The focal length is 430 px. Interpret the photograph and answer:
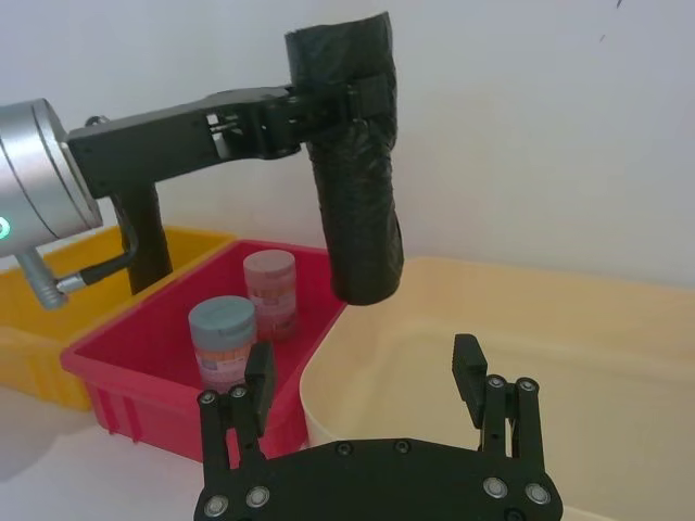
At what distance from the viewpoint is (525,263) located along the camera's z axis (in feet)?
1.491

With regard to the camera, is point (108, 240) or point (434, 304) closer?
point (434, 304)

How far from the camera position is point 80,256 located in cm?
47.9

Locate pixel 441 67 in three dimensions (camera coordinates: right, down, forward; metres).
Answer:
(0.088, -0.185, 0.406)

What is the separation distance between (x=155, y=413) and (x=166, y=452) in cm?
4.0

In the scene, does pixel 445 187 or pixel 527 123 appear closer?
pixel 527 123

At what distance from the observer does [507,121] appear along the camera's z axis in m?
0.402

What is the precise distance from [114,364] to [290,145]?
0.253 m

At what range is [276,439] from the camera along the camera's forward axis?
0.255 m

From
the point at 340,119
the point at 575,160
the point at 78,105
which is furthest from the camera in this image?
the point at 78,105

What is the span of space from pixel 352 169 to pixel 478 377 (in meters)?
0.116

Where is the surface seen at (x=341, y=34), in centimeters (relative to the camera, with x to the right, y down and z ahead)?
(-0.3, -9.8, 18.3)

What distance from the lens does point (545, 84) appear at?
0.376 metres

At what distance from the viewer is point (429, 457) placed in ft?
0.358

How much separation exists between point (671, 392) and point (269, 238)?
0.441 meters

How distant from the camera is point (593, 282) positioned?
38.4cm

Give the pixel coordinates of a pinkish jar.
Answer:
[269, 291]

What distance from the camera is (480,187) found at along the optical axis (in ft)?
1.443
